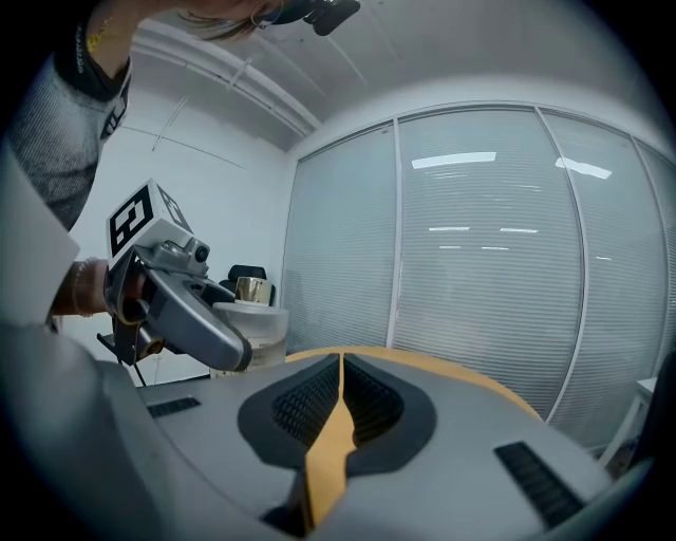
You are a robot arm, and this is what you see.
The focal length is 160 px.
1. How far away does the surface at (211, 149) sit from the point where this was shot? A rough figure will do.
101 cm
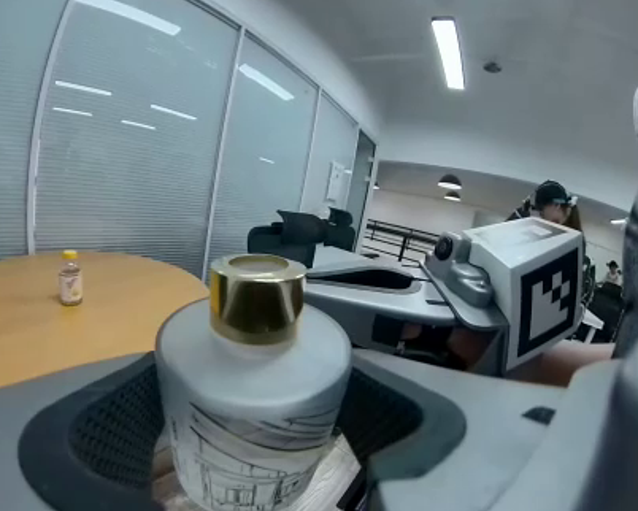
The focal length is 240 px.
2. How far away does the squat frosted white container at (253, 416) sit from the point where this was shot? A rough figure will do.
5 cm
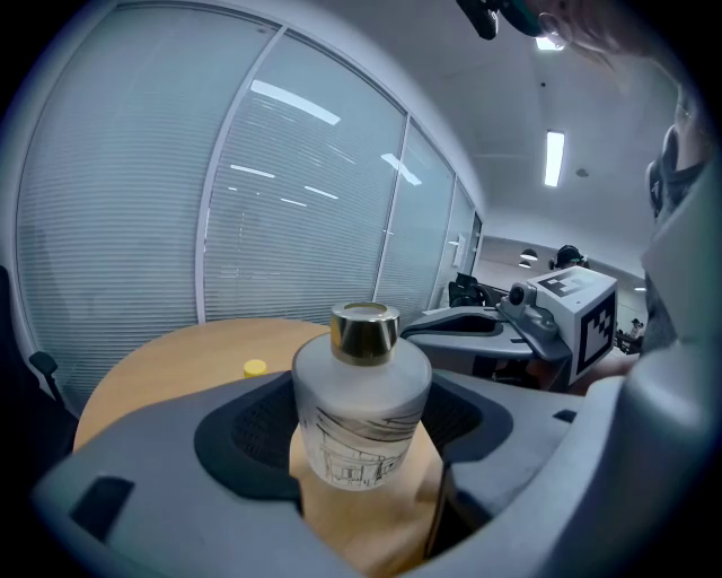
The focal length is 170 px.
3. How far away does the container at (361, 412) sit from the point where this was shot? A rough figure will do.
5 cm
